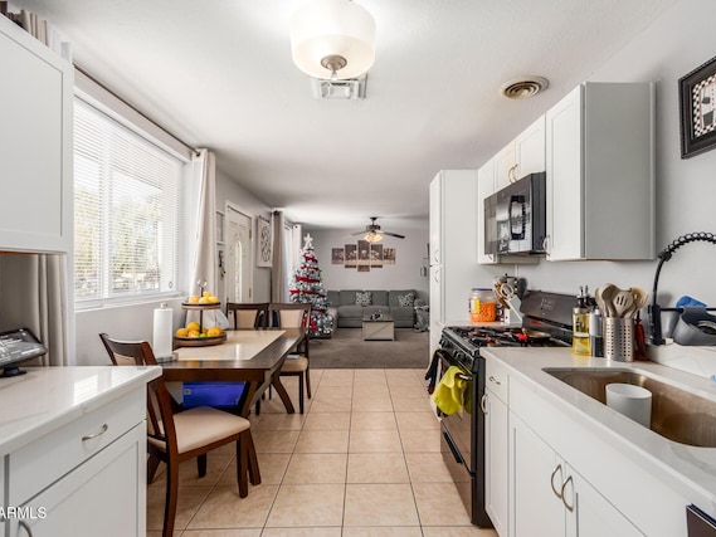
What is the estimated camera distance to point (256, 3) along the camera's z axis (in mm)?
1484

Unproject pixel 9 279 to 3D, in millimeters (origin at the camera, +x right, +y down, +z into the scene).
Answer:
(-1413, 46, 1469)

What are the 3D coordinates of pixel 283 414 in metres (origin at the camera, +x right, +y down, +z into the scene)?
(-0.66, 1.30, 3.22)

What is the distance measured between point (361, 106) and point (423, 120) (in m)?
0.51

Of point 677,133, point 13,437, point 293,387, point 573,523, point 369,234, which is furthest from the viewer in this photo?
point 369,234

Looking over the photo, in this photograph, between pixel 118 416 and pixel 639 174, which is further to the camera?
pixel 639 174

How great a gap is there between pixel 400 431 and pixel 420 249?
22.7 ft

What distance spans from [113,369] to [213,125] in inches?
79.9

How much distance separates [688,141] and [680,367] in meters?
0.87

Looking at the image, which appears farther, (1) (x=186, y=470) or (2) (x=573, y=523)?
(1) (x=186, y=470)

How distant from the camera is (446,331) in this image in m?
2.37

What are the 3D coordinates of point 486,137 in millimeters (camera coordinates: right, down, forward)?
(1078, -1099, 3026)

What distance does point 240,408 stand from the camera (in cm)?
211

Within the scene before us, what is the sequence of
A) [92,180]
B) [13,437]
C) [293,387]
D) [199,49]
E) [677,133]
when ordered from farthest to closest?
[293,387]
[92,180]
[199,49]
[677,133]
[13,437]

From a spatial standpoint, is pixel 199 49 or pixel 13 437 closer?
pixel 13 437

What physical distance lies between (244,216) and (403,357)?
3.02 m

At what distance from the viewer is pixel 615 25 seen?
161 centimetres

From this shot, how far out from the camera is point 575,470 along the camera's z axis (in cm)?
103

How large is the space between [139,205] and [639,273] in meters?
3.07

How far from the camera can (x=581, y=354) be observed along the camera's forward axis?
1672 millimetres

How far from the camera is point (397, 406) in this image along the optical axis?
337 centimetres

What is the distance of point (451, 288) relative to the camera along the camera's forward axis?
2977 millimetres

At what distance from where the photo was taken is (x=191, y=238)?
322cm
